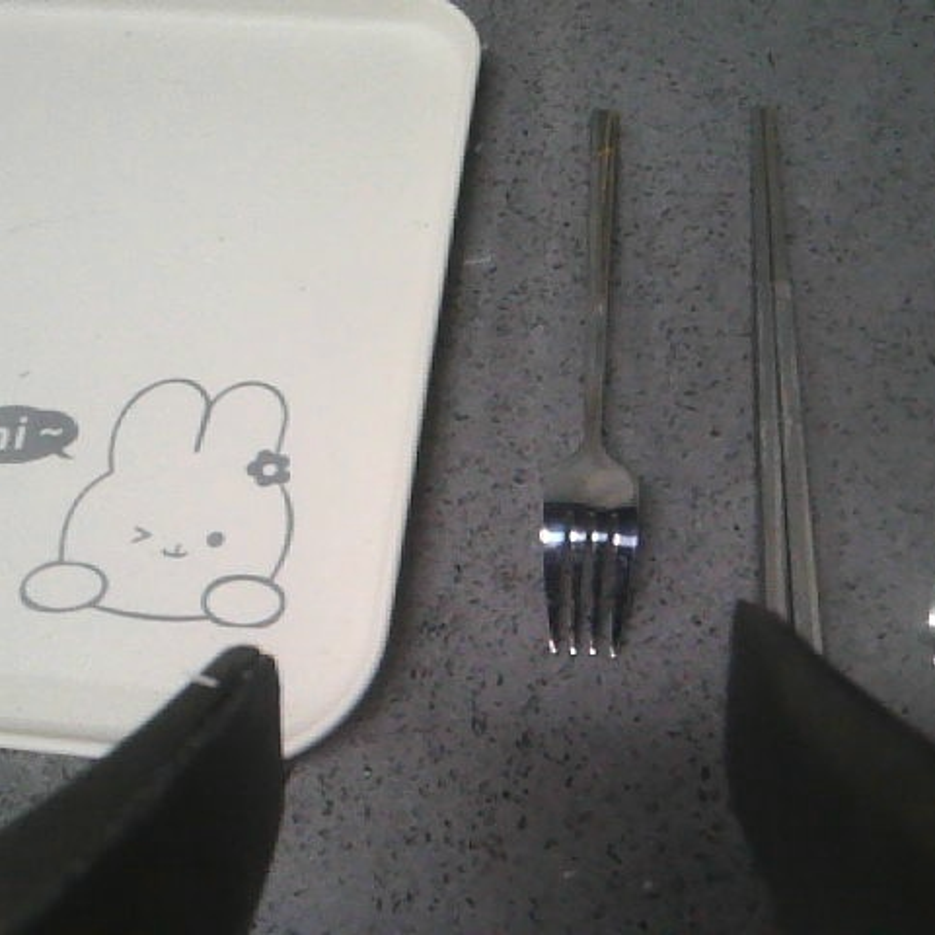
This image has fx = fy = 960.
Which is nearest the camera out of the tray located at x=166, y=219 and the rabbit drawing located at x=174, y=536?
the rabbit drawing

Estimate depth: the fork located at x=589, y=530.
24.6 cm

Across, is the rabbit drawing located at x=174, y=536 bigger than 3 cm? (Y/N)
Y

